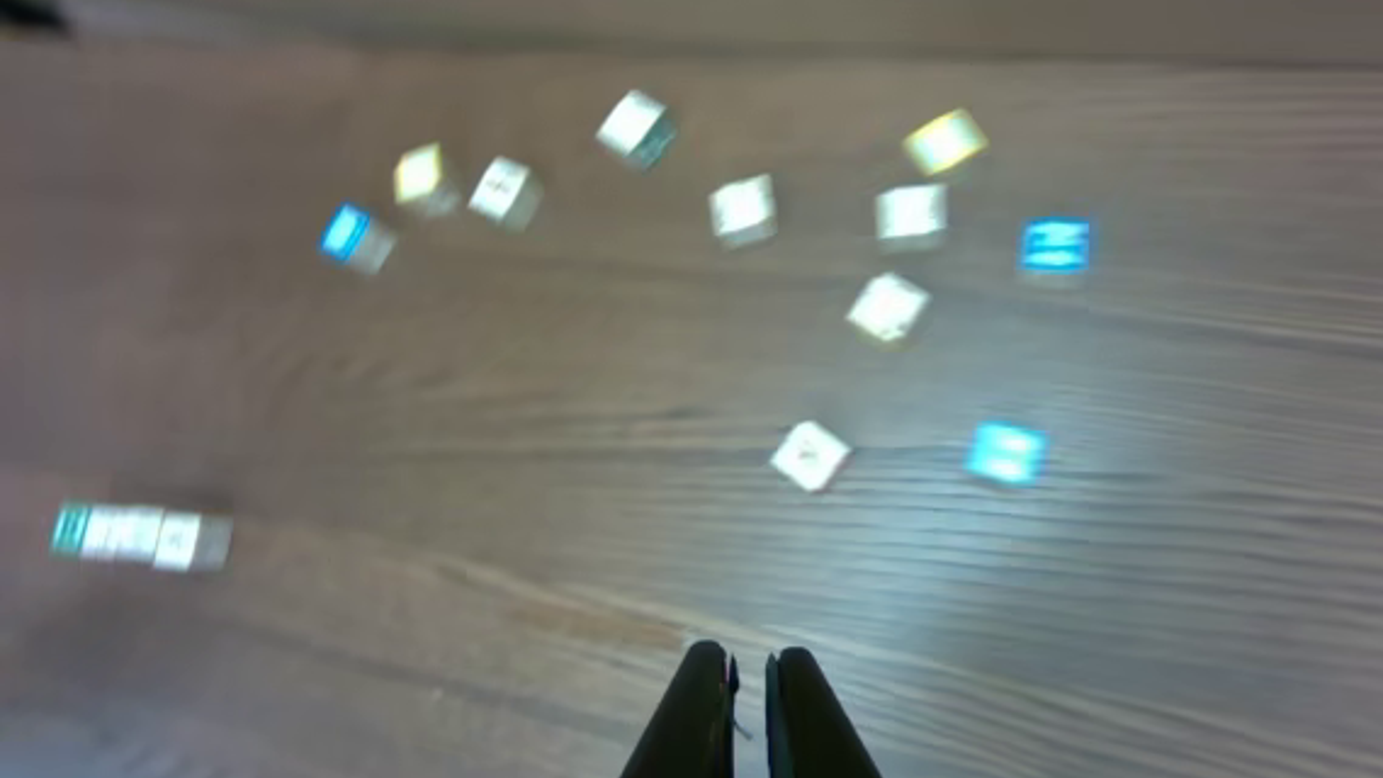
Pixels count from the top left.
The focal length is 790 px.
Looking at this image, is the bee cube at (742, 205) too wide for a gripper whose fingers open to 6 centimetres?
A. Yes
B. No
B
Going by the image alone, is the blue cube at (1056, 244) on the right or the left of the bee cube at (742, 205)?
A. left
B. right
B
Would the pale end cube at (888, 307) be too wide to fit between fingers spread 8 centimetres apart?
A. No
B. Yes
A
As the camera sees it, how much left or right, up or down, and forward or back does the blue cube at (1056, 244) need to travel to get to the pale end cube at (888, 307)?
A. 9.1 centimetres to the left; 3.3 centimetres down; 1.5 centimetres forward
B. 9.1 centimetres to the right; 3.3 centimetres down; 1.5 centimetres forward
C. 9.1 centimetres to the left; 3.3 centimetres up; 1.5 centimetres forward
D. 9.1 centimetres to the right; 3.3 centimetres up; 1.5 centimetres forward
A
